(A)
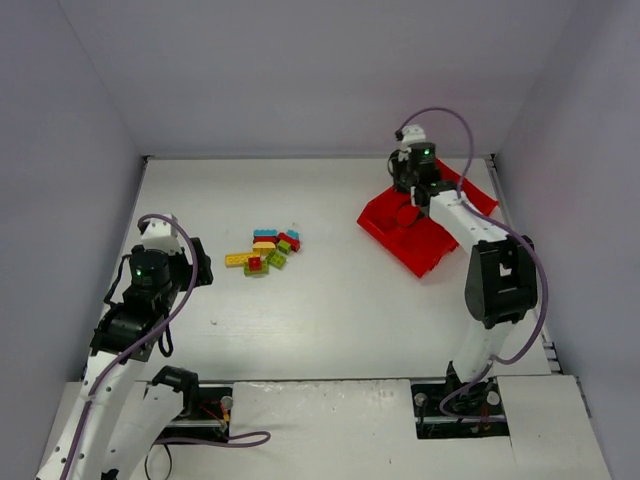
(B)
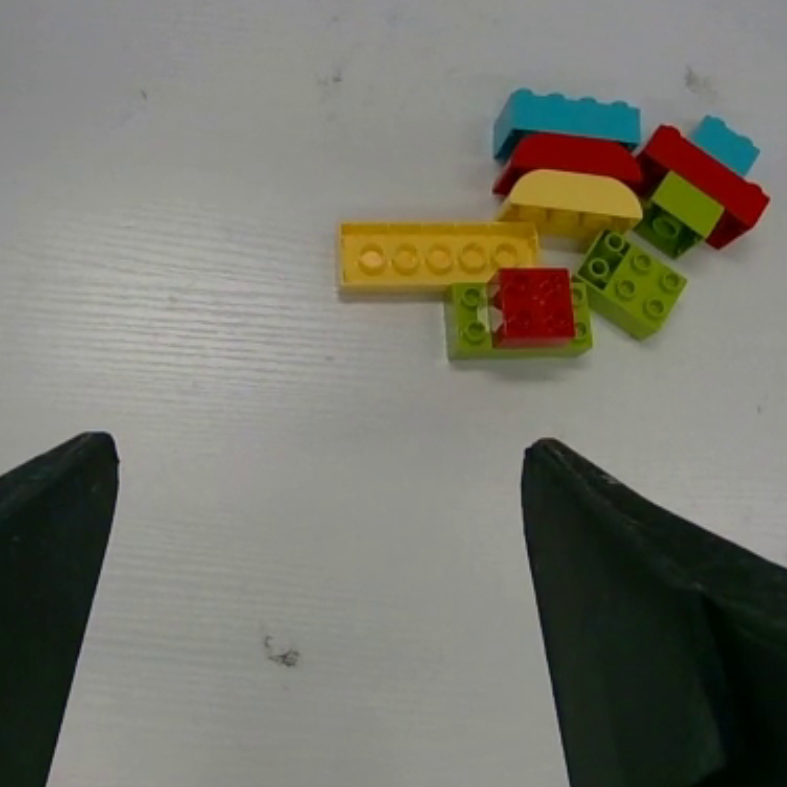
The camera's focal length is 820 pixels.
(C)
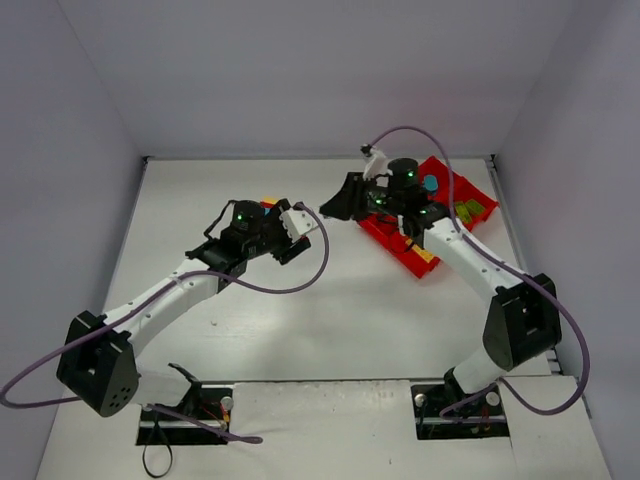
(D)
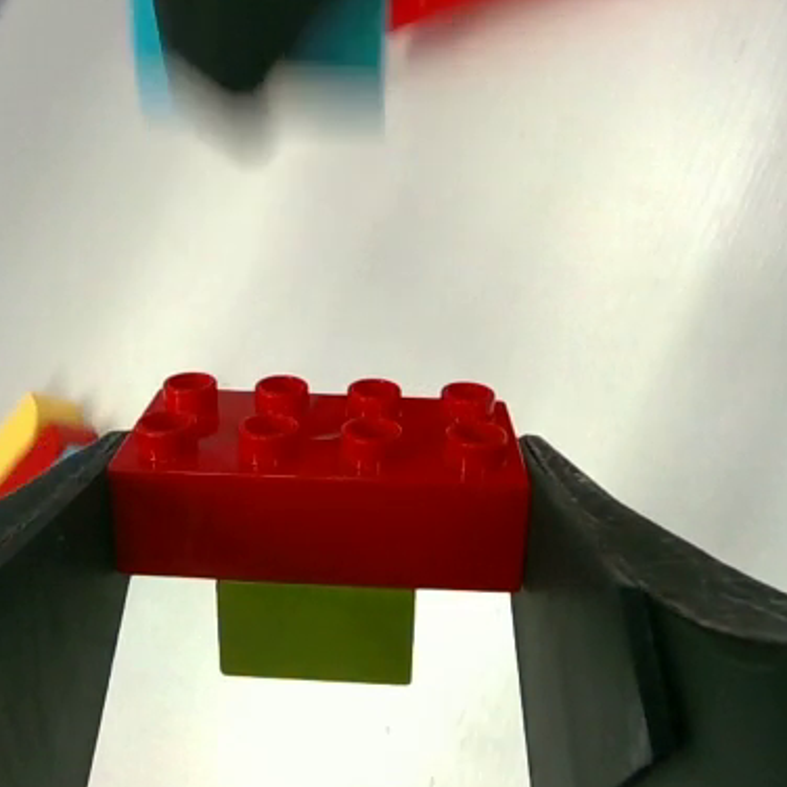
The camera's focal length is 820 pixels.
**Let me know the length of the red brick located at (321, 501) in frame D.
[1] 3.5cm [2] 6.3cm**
[2]

